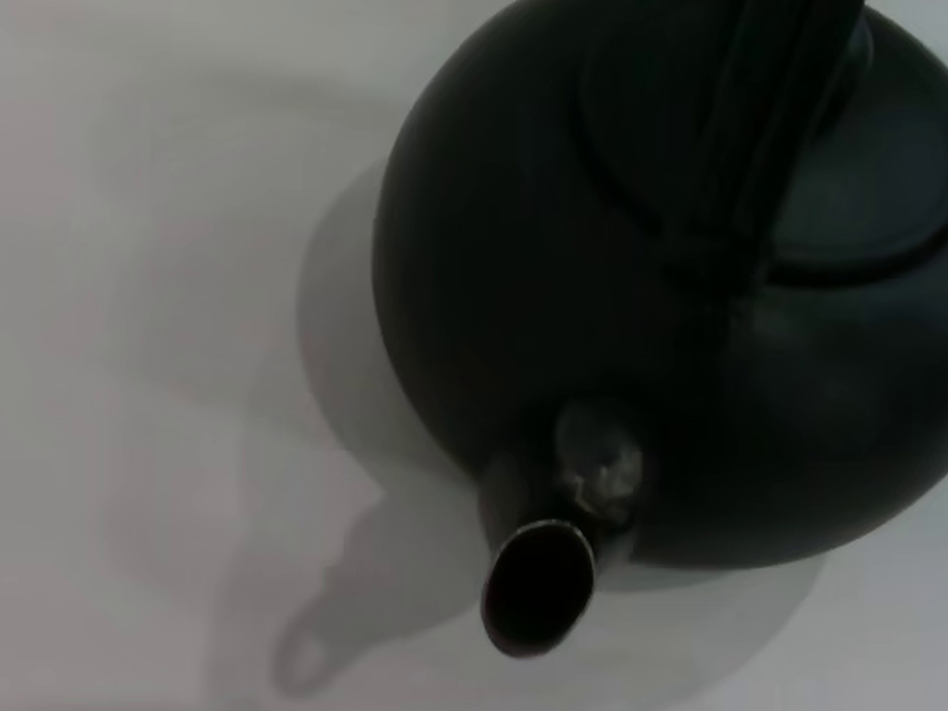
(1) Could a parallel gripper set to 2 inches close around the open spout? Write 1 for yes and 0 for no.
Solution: 1
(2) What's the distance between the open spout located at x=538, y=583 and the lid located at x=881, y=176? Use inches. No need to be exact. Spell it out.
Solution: four inches
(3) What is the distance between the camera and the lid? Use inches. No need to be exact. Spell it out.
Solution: eight inches
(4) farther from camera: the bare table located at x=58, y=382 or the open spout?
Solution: the bare table
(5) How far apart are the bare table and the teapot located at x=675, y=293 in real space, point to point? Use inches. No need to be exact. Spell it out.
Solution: six inches
